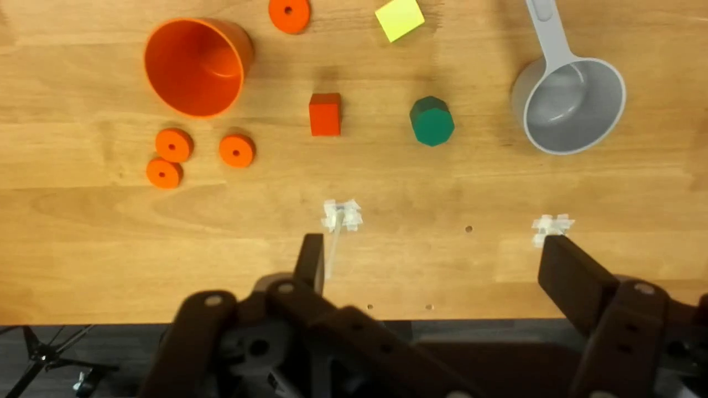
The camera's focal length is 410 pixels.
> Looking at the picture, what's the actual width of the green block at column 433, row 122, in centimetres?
3.7 cm
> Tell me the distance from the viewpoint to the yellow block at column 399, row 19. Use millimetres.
347 mm
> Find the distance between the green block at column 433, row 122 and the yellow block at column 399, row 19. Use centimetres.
9.5 cm
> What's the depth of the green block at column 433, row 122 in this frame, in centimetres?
38.1 cm
